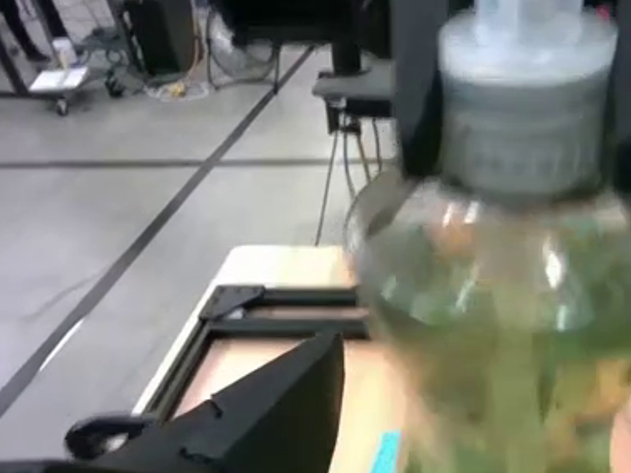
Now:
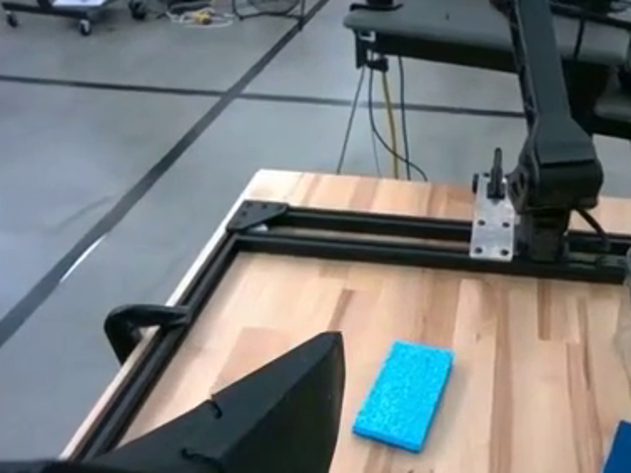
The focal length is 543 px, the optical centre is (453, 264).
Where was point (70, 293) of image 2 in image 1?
[50, 382]
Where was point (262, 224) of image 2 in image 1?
[237, 309]
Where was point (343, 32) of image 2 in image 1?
[314, 98]
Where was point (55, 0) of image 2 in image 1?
[32, 85]
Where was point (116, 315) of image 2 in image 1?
[76, 431]
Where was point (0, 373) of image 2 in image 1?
out of view
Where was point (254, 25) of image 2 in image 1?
[230, 94]
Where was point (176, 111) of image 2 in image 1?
[155, 184]
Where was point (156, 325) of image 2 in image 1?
[123, 433]
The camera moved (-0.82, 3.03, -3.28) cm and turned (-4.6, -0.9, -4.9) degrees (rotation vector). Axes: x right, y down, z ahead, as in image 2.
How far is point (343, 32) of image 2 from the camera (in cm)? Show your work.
Match in image 1: (314, 98)
Lens distortion: small
Without the rotation = (314, 98) rotated by (4.6, 0.9, 4.9) degrees = (336, 38)
Shift in x = 336 - 343 = -7 px, too small to triangulate
Depth ≈ 348.9 cm
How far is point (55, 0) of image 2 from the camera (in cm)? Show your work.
Match in image 1: (32, 85)
Lens distortion: too large to triangulate
Depth ≈ 336.7 cm
